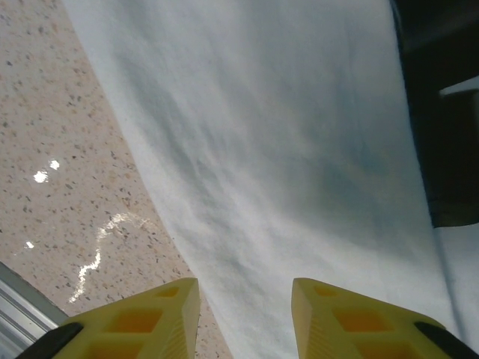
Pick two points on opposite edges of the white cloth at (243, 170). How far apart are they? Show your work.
True span ≈ 11.1 cm
Endpoints: (148, 190), (411, 135)
Span in pixels = √((411 - 148)² + (190 - 135)²) = 269 px
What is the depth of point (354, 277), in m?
0.122
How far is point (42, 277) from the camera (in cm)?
20.4
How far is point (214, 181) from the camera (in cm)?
12.7
